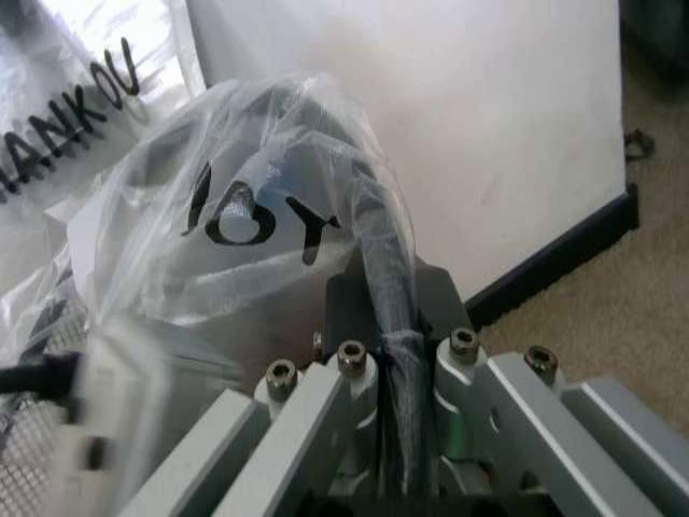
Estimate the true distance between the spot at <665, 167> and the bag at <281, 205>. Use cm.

Between the spot at <665, 167> and the bag at <281, 205>, the distance is 65 cm.

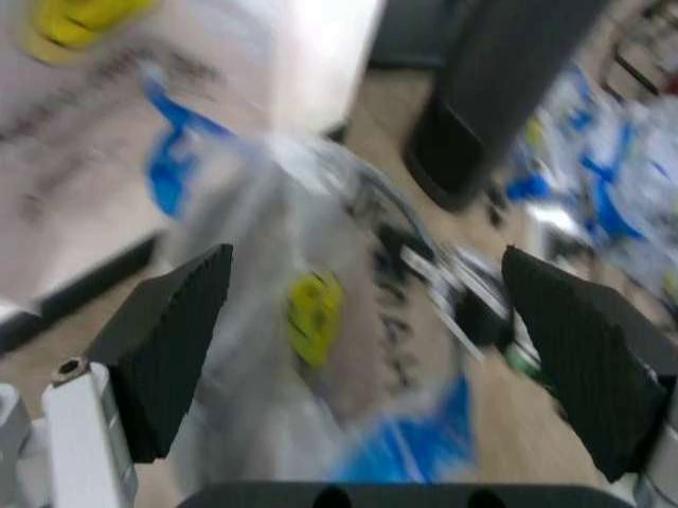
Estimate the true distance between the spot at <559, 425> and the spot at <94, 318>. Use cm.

Between the spot at <559, 425> and the spot at <94, 318>, the distance is 85 cm.

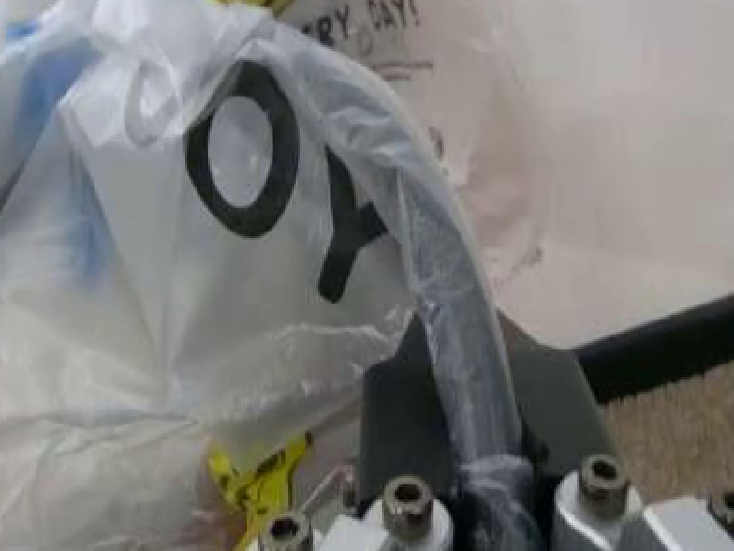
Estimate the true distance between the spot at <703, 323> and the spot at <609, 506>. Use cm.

Between the spot at <703, 323> and the spot at <609, 506>, the distance is 43 cm.

